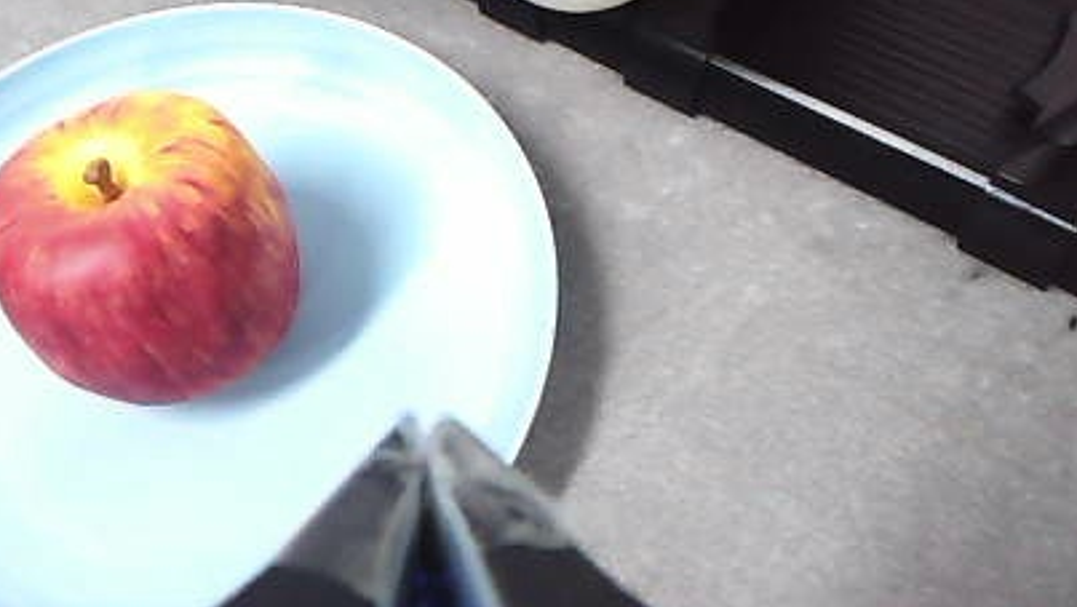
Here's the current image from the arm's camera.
The apple at <140, 247>: how wide? 2.7 inches.
How far would I have to move to get from the blue plate at <410, 279> to the apple at <140, 247> in a straight line? 3.4 inches.
At what distance from the camera does the blue plate at <410, 279> appear? 12.8 inches.
What is the distance between the camera and the apple at <140, 247>? 10.3 inches.
